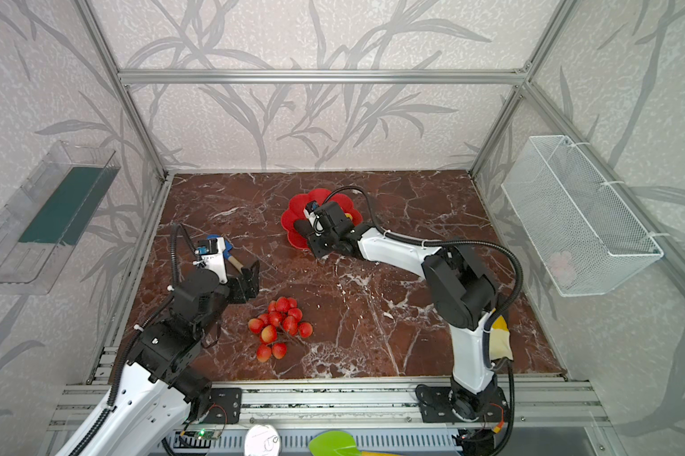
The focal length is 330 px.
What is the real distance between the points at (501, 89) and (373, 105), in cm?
39.5
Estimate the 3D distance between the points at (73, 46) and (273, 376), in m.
0.948
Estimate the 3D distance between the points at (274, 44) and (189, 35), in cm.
22.9
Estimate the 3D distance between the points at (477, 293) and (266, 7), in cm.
81.0
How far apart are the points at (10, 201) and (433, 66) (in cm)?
108.6
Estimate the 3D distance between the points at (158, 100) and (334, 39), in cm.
57.7
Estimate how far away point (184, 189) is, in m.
1.187
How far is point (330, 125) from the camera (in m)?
1.130
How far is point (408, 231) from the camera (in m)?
1.073
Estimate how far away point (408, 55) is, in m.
0.944
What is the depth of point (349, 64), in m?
0.962
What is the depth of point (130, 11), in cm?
84.1
